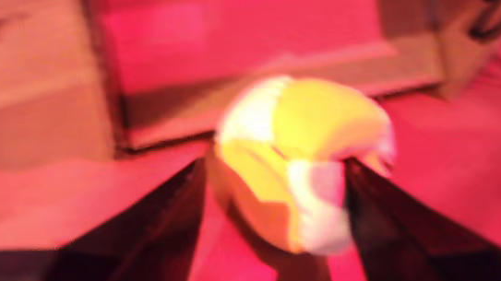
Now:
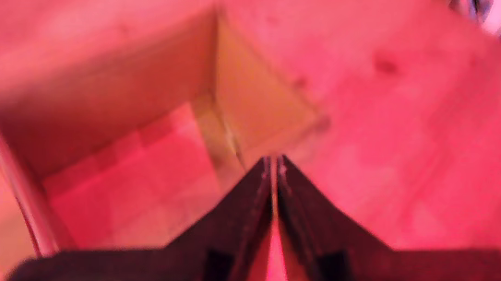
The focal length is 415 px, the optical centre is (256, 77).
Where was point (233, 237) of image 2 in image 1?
on the gripper
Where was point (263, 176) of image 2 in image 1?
on the gripper
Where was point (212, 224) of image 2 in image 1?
on the gripper
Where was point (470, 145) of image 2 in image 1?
out of view
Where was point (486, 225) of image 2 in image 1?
out of view
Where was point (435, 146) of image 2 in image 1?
out of view
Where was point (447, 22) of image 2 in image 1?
out of view
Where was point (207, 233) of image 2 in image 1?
on the gripper
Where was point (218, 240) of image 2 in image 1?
on the gripper
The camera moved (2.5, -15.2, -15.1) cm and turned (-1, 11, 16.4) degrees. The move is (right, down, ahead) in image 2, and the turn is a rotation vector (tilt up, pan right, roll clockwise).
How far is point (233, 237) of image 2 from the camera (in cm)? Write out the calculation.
Same point in image 1: it moves with the camera, so can't triangulate
Estimated depth ≈ 8.1 cm
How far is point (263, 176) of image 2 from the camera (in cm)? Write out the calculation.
Same point in image 1: it moves with the camera, so can't triangulate
Estimated depth ≈ 11.2 cm
